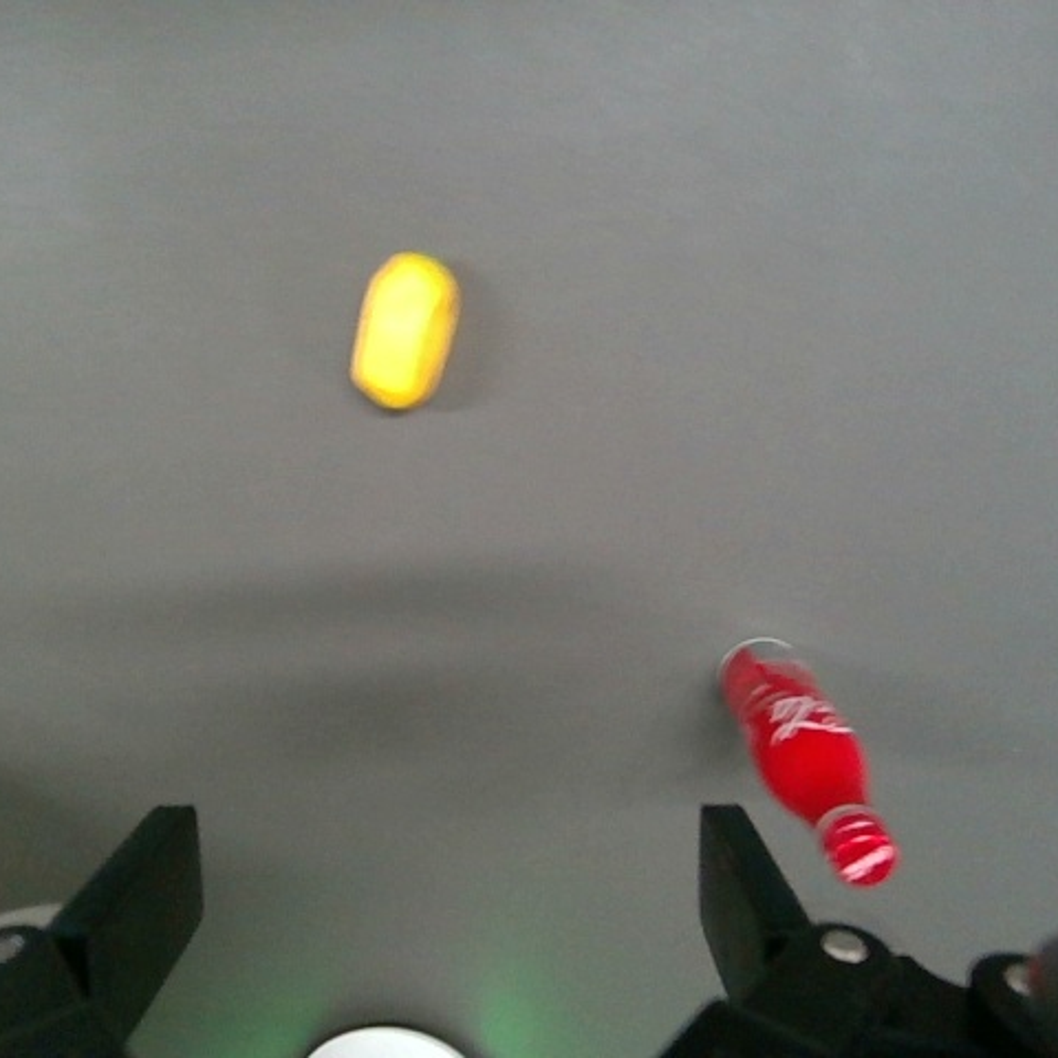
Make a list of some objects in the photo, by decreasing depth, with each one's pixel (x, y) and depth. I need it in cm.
yellow capsule-shaped object: [406, 329], 44.5 cm
red coca-cola bottle: [803, 750], 40.2 cm

